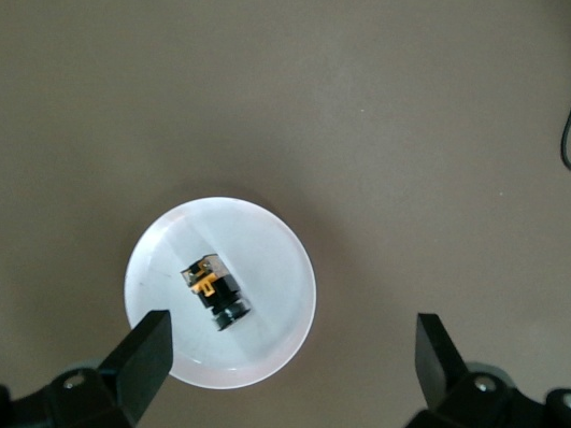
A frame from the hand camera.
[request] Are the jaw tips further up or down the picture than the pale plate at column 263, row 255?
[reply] down
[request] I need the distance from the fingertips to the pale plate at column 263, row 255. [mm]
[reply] about 246 mm
